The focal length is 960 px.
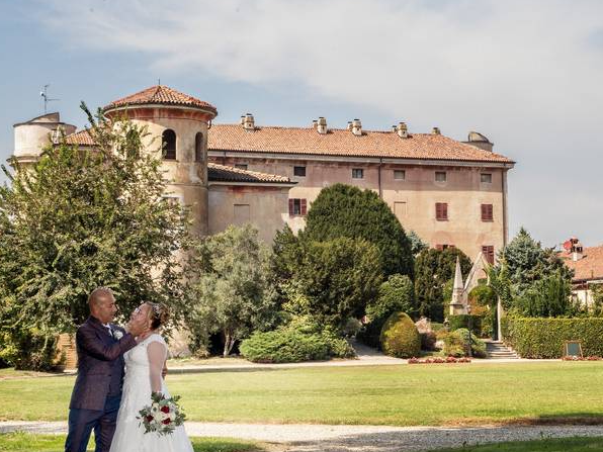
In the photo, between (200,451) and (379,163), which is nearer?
(200,451)

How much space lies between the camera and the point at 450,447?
12.5 metres

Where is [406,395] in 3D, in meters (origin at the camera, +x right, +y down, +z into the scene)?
(2.32, 3.77, 21.06)

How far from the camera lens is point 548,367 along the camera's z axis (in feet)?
108

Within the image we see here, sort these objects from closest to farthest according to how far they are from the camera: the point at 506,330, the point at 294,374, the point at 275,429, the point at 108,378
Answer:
the point at 108,378
the point at 275,429
the point at 294,374
the point at 506,330

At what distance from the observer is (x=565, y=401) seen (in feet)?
61.1

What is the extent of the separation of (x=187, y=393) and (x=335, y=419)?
7336 millimetres

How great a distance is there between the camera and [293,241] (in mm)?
45111

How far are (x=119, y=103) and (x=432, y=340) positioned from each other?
61.5 feet

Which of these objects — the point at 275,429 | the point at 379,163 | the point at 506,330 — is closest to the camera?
the point at 275,429

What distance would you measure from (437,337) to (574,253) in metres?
27.3

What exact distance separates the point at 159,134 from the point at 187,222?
12.8m

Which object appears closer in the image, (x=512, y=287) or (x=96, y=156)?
(x=96, y=156)

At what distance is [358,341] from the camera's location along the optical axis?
46.8 meters

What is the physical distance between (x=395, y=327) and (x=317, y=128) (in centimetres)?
2674

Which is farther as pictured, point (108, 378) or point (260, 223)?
point (260, 223)

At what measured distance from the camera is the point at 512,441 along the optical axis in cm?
1282

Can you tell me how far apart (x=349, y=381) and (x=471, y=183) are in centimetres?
4064

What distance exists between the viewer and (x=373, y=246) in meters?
45.2

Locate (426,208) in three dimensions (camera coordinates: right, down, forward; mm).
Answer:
(8493, -1170, 64597)

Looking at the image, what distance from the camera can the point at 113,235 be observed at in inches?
1222

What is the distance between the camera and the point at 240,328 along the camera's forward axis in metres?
41.4

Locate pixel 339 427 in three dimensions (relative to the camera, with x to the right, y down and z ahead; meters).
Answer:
(0.63, 3.32, 15.73)
